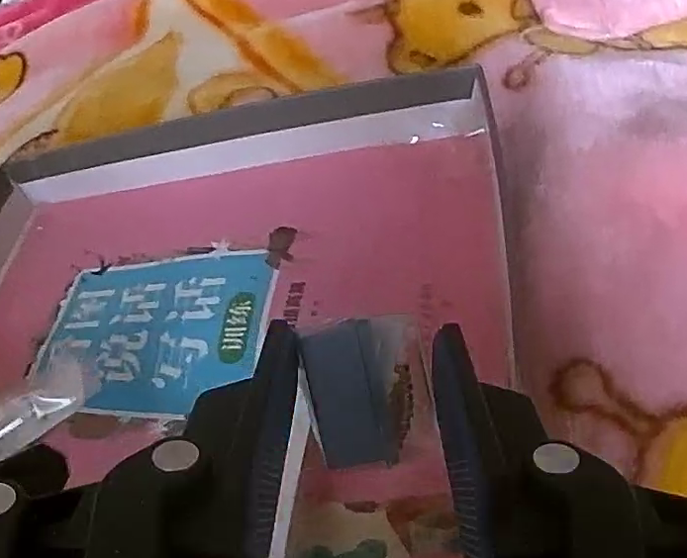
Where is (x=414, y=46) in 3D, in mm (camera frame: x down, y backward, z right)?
(-137, -341, 42)

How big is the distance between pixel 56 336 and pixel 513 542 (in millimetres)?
267

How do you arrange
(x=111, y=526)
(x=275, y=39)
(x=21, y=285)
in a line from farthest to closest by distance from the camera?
(x=275, y=39), (x=21, y=285), (x=111, y=526)

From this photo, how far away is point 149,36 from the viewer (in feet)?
1.583

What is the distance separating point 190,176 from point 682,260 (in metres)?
0.252

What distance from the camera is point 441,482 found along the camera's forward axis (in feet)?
0.614

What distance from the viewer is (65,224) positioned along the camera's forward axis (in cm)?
34.1

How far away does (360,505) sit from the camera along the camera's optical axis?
0.190 meters

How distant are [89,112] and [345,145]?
24.3cm

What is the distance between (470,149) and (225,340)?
14.2 cm

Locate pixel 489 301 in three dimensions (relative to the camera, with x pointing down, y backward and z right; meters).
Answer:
(0.009, -0.224, 0.055)

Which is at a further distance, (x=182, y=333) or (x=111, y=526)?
(x=182, y=333)

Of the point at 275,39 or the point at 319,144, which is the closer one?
the point at 319,144

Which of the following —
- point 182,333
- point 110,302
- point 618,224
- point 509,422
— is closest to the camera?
point 509,422

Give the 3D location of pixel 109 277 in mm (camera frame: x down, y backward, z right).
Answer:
(2, -298, -121)

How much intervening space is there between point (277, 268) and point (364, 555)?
13.1 centimetres

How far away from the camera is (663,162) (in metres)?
0.215

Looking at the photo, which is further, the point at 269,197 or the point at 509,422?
the point at 269,197

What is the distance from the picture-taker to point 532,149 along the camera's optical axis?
0.252 metres

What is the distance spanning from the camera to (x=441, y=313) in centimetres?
22.7

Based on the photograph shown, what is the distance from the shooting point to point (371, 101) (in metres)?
0.283

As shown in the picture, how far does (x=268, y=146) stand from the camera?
0.309 metres

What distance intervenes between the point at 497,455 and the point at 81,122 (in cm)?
43.0
